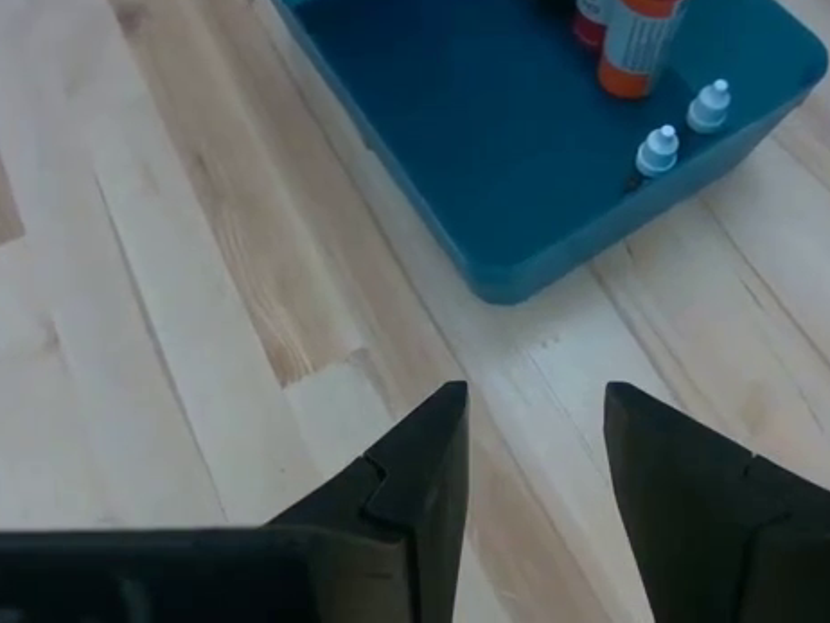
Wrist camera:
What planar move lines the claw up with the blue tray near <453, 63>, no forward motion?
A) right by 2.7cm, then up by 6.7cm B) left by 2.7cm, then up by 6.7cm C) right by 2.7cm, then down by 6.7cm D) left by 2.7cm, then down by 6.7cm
B
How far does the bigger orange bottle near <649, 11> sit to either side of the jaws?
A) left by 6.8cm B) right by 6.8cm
B
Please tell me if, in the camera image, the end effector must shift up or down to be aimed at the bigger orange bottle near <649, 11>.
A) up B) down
A
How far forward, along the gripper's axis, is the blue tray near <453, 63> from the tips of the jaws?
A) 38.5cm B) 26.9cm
B
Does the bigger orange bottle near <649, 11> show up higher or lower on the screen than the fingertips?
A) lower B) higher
B
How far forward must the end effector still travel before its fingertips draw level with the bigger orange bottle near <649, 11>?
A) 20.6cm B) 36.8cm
A
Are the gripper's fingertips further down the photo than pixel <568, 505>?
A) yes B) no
B
